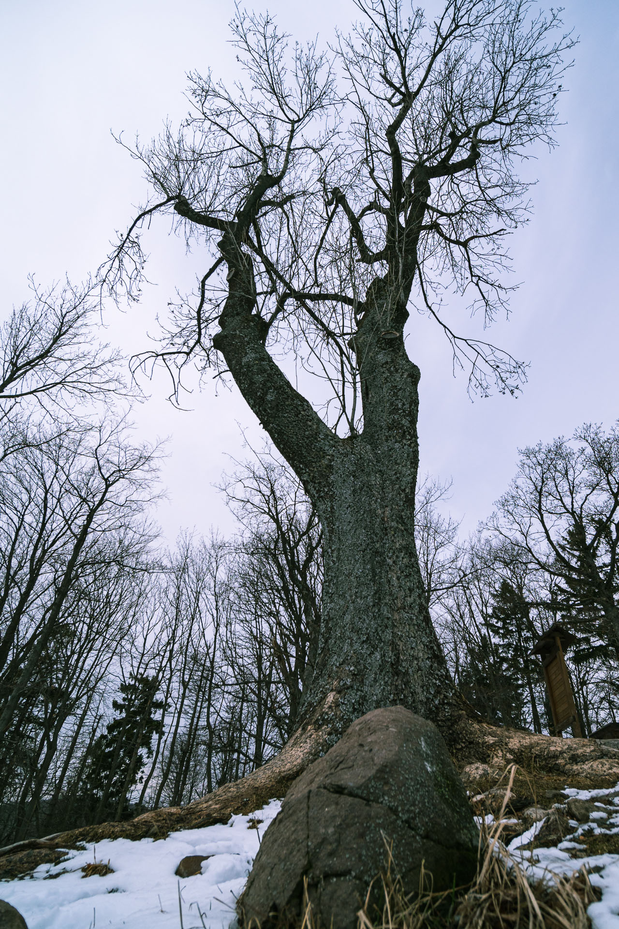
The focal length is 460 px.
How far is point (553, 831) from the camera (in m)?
1.714
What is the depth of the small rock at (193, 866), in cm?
206.6
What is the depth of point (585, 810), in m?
1.886
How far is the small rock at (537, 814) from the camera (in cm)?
194.4
